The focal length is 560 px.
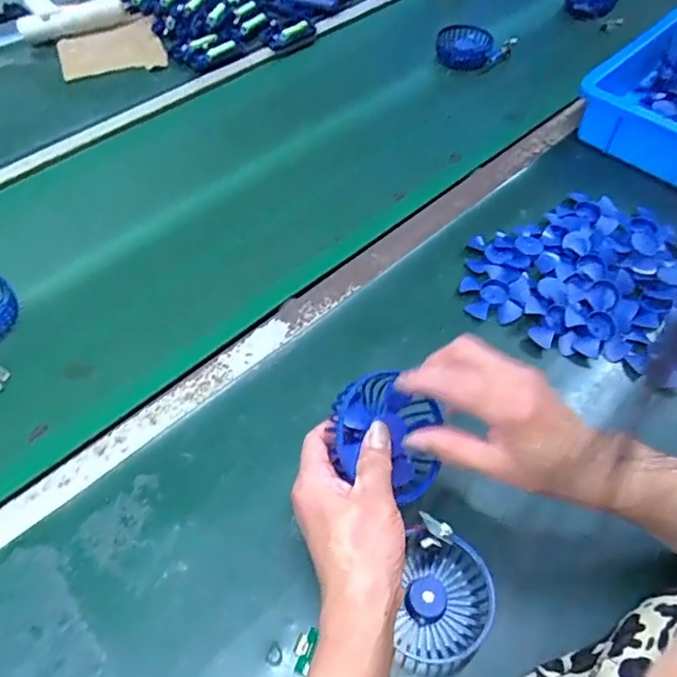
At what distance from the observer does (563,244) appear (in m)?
0.621

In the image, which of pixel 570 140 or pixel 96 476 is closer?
pixel 96 476

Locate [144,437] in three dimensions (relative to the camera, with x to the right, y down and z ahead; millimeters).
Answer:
(-175, 89, 505)

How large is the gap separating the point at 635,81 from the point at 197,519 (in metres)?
0.801

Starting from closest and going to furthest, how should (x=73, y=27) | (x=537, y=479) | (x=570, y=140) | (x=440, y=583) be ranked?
(x=537, y=479)
(x=440, y=583)
(x=570, y=140)
(x=73, y=27)

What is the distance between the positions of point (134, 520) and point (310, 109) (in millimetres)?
696

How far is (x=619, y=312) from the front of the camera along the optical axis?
1.874 ft

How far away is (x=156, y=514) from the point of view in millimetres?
460

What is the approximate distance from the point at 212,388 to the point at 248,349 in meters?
0.053

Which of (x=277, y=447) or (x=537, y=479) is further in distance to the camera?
(x=277, y=447)

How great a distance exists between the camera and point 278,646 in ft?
1.339

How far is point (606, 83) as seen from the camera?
71.2 centimetres

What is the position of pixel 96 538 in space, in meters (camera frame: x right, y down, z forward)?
(-0.195, 0.161, 0.449)

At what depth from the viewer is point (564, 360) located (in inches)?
21.89

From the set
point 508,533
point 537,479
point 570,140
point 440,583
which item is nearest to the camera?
point 537,479

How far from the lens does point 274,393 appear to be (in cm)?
51.9

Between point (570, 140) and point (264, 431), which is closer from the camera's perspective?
point (264, 431)

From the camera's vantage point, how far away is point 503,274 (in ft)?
1.968

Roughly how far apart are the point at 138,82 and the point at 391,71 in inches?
15.49

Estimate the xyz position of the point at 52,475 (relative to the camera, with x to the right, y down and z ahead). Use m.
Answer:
(-0.247, 0.118, 0.484)

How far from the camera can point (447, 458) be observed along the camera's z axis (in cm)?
36.0

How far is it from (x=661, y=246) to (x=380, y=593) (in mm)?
512

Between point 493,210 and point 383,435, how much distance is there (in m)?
0.396
